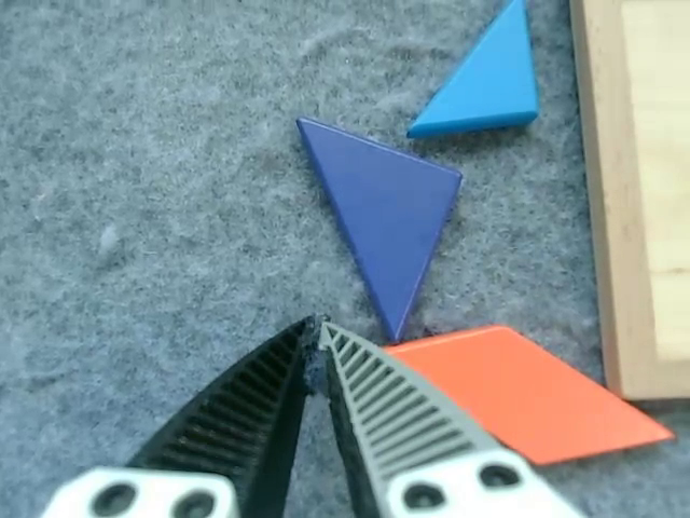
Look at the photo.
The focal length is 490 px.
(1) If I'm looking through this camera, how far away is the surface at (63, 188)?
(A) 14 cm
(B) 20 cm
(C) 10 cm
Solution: A
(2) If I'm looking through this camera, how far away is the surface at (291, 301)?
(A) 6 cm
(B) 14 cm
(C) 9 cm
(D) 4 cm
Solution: B
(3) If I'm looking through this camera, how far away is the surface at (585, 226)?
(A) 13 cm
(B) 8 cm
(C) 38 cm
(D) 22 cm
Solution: A
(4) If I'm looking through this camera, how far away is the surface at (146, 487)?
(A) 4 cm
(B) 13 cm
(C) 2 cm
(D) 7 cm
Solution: D
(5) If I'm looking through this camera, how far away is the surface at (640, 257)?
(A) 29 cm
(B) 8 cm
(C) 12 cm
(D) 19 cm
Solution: C
